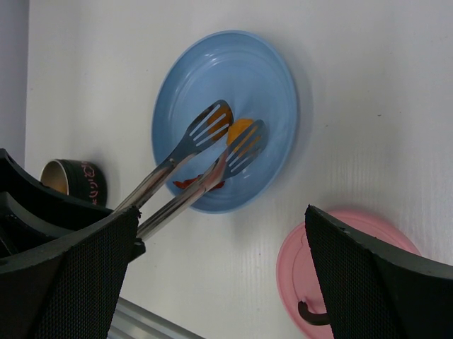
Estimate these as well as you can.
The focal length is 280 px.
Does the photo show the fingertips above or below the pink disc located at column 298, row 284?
Above

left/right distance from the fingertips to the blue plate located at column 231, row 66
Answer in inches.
0.4 in right

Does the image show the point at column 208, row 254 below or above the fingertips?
Below

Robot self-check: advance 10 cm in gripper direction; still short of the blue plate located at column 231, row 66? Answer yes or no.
Yes

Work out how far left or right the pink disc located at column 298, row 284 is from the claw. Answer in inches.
2.7 in right

